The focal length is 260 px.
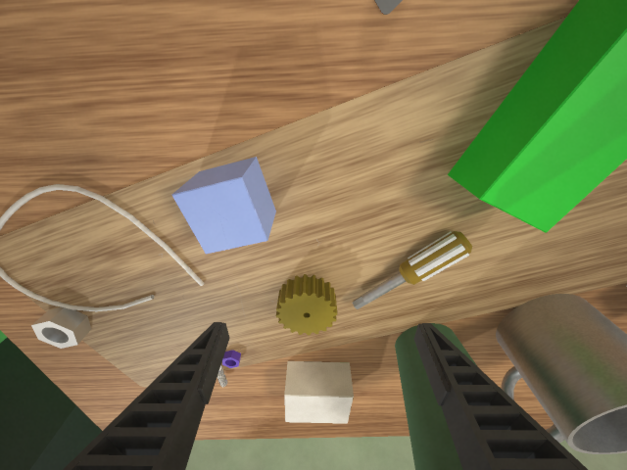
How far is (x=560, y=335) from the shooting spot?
0.20 metres

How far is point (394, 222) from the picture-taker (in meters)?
0.19

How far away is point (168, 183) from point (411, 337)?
0.23 m

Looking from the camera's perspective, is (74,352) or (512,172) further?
(74,352)

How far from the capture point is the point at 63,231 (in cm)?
19.1

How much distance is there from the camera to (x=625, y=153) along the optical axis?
0.399ft

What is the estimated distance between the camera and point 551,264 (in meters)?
0.20

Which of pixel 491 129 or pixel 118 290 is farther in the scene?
pixel 118 290

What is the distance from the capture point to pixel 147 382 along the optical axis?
0.961 ft

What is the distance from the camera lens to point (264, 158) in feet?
0.53

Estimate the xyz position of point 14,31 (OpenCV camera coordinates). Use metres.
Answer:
(-0.150, -0.102, 0.132)

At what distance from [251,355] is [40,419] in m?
1.30

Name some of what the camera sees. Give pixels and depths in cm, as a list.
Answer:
- block (556, 121): 11.5 cm
- mug (570, 369): 18.1 cm
- screwdriver (422, 265): 18.5 cm
- cube (227, 206): 13.7 cm
- nut (232, 361): 26.6 cm
- gear (307, 305): 20.0 cm

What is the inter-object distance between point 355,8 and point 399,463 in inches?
26.73

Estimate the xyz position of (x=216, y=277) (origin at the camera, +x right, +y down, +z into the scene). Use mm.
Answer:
(-79, 35, 213)

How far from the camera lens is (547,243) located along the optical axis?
0.20m

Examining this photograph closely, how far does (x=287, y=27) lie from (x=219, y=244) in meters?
0.12

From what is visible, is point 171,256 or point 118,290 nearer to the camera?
point 171,256
